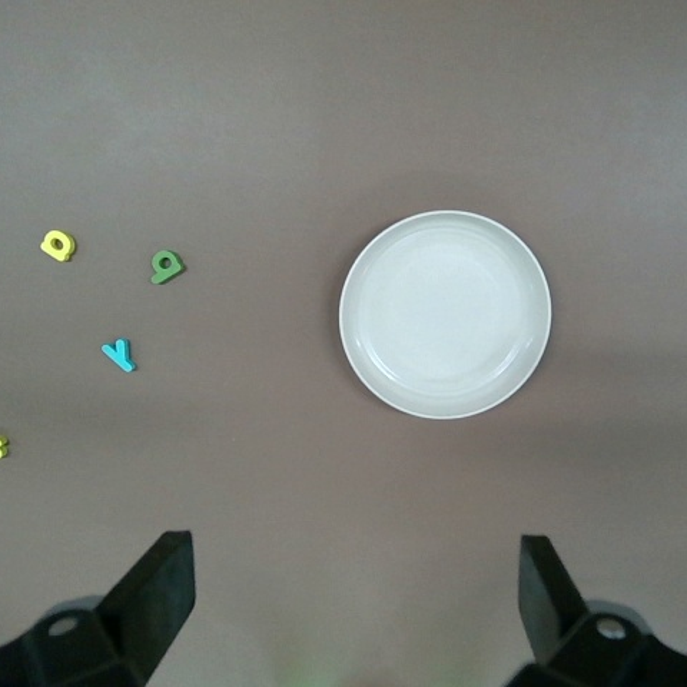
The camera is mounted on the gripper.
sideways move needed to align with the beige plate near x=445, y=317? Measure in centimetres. To line the gripper up with the beige plate near x=445, y=317, it needs to move 6.0 cm right.
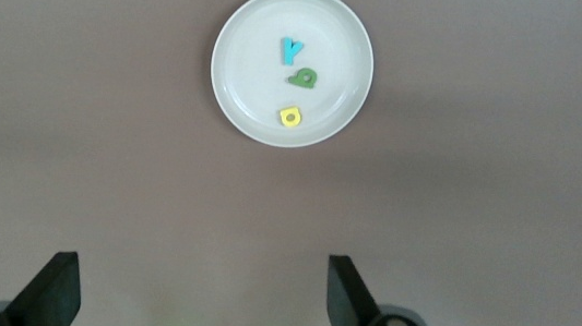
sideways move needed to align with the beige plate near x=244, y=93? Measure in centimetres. To line the gripper up with the beige plate near x=244, y=93, it needs to move 2.6 cm right.
